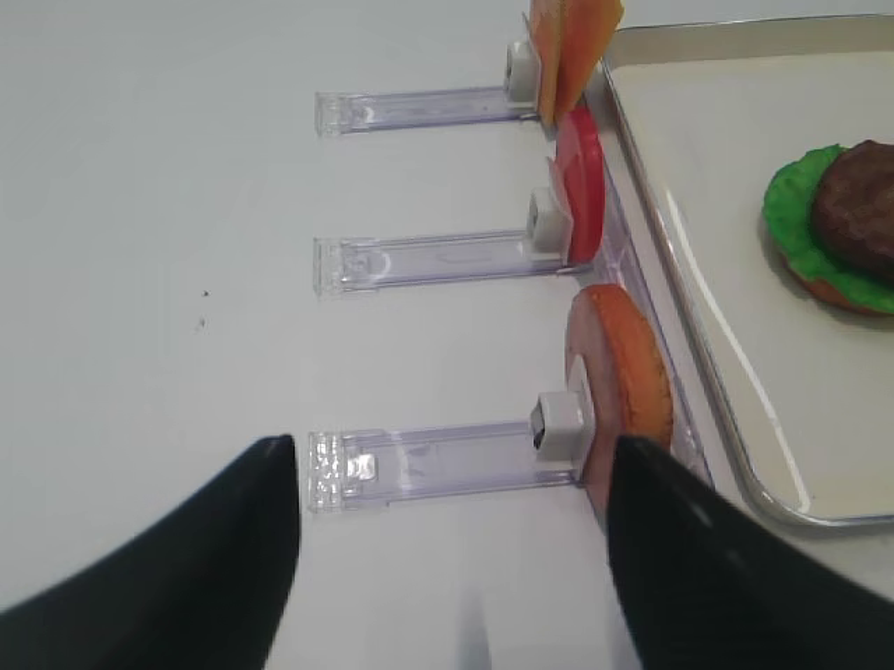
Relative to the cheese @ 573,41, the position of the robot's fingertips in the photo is lower.
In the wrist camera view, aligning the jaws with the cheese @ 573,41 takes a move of 3.1 inches right and 2.6 inches up.
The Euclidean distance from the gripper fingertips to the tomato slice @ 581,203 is 10.2 inches.
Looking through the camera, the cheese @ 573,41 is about 16.6 inches away.
